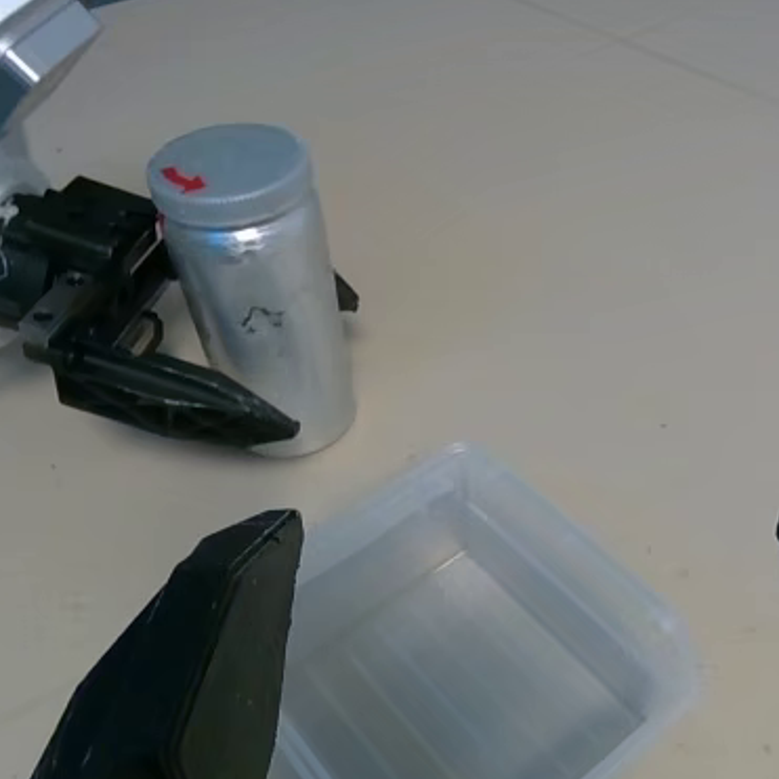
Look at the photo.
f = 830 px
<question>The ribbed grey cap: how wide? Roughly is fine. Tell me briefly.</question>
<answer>The physical width of the ribbed grey cap comes out to 50 mm.</answer>
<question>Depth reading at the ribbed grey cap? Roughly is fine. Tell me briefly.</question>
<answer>The camera sees the ribbed grey cap at a depth of 256 mm.</answer>
